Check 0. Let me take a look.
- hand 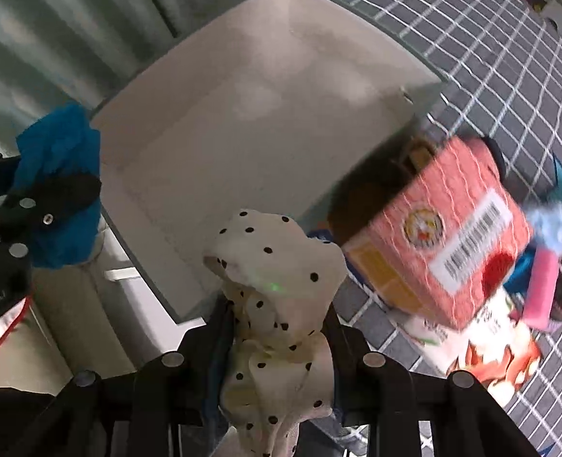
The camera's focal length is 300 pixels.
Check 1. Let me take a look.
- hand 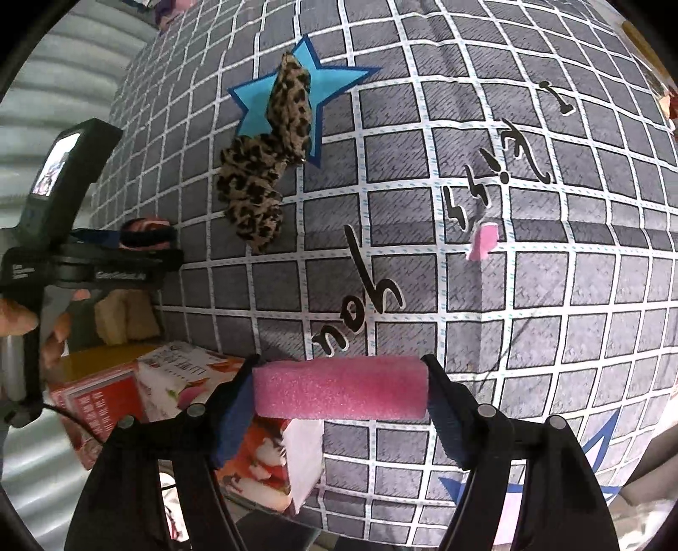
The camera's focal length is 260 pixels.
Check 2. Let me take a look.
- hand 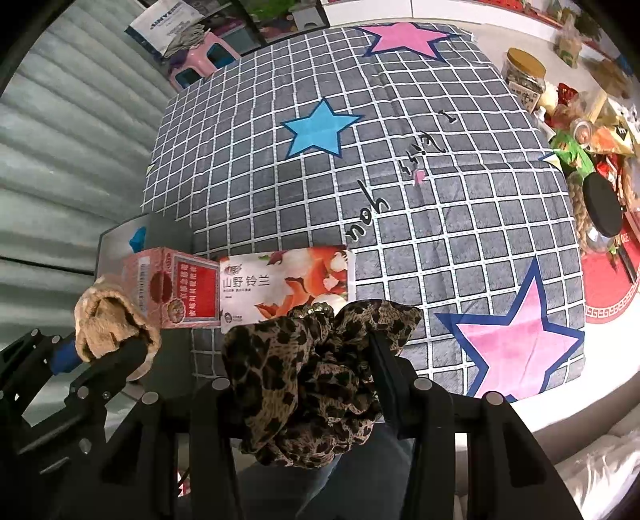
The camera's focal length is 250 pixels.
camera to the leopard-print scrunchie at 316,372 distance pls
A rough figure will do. about 10 centimeters
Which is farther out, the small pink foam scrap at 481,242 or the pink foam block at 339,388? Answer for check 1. the small pink foam scrap
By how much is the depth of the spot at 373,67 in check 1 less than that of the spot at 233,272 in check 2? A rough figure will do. 13 centimeters
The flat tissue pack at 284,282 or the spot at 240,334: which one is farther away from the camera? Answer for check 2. the flat tissue pack at 284,282
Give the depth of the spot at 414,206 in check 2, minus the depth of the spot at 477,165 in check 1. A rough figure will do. 16 centimeters
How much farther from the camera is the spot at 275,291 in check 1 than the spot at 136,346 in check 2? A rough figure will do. 8 centimeters
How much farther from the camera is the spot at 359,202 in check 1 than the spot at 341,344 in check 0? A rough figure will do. 6 centimeters
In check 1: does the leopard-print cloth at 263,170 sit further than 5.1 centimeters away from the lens yes
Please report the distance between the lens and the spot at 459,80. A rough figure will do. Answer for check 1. about 12 centimeters
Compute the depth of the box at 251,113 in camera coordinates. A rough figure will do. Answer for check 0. about 30 centimeters
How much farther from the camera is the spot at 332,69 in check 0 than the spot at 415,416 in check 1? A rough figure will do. 22 centimeters
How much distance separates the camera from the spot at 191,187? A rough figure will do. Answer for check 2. about 40 centimeters
